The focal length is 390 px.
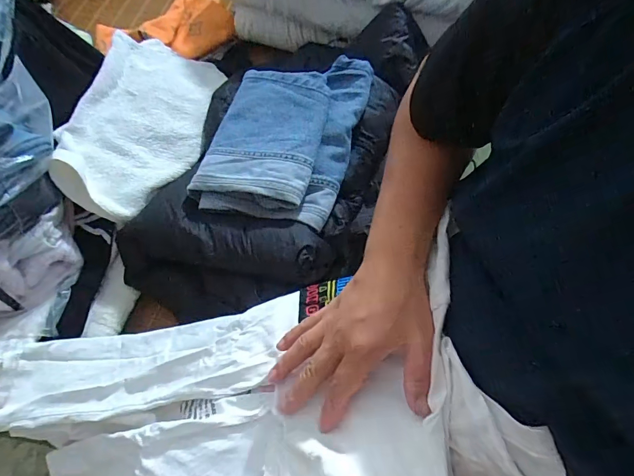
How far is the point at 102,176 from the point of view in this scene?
1.763ft

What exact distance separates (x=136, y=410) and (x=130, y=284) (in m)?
0.18

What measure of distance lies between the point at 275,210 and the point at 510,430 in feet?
1.13

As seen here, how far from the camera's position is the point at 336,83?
557 millimetres

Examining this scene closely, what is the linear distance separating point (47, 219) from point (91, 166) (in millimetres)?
100

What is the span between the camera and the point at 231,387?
39.4cm

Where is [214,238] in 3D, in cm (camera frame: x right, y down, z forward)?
(-13.0, 0.1, 49.1)

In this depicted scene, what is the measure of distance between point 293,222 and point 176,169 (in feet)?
0.72

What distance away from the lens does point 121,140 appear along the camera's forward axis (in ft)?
1.86

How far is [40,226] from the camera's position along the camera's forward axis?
0.47 meters

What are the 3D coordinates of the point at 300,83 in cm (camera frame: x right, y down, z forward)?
(-2.4, -21.5, 54.6)

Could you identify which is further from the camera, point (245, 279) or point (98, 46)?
point (98, 46)

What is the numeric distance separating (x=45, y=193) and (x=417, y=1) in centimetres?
58.9

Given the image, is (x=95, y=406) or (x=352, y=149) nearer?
(x=95, y=406)

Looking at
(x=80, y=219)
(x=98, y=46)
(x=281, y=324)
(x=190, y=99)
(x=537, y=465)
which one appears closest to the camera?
(x=537, y=465)

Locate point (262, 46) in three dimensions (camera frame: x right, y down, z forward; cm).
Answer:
(-11.1, -38.4, 78.8)

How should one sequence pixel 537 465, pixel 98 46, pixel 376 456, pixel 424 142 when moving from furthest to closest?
1. pixel 98 46
2. pixel 424 142
3. pixel 376 456
4. pixel 537 465

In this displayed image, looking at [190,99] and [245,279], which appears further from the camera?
[190,99]

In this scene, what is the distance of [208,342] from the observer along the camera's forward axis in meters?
0.45

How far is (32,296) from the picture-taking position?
1.590ft

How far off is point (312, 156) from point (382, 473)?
1.169 ft

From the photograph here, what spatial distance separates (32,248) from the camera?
464mm

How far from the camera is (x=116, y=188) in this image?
536 millimetres
